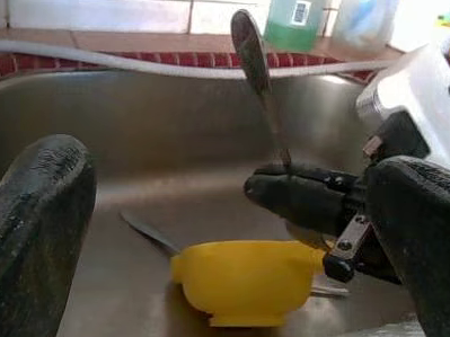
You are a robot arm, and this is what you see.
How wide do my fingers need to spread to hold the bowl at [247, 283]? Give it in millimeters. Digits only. 65
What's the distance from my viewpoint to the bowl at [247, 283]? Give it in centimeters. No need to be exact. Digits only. 34
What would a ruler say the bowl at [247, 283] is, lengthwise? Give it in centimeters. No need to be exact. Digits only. 11
